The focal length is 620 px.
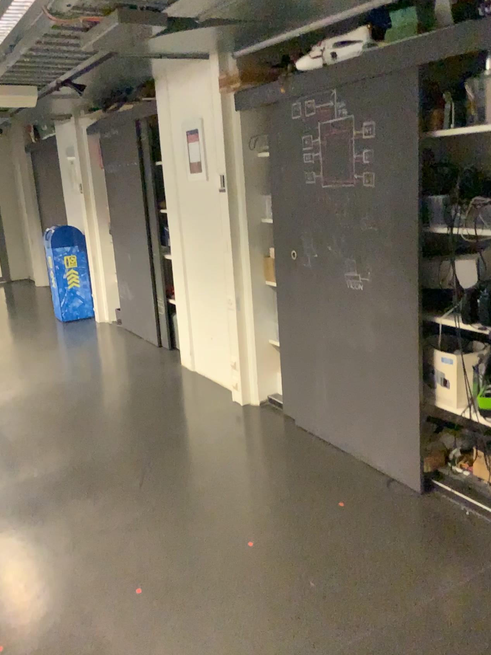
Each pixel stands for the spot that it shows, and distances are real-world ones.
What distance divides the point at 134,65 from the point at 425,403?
8.96 ft

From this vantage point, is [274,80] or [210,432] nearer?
[274,80]

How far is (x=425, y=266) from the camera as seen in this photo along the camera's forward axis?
2893 mm

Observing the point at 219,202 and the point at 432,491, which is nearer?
the point at 432,491

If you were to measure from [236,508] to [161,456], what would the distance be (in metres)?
0.75

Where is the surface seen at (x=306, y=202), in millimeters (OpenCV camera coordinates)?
(328, -667, 3277)

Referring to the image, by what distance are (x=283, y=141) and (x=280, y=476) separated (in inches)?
70.1

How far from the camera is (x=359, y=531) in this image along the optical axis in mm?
2638

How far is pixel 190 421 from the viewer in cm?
398

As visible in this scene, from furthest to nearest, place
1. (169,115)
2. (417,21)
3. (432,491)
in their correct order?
(169,115) > (432,491) > (417,21)

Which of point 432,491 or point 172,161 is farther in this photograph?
point 172,161

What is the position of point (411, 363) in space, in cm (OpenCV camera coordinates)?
(76, 16, 283)

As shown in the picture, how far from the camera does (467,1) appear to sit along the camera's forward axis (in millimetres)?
2279

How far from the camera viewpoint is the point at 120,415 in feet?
13.7

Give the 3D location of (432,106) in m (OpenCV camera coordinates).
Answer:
(0.81, -0.96, 2.65)

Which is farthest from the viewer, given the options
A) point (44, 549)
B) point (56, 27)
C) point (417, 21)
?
point (44, 549)

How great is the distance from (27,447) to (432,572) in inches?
96.9

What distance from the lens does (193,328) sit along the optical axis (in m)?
4.80

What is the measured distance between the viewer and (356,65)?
2.72 m

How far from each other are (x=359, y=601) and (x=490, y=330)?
1.19 m

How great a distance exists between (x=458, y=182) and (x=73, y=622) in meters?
2.42

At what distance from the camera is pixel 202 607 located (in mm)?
2251

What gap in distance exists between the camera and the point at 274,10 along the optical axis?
100 inches
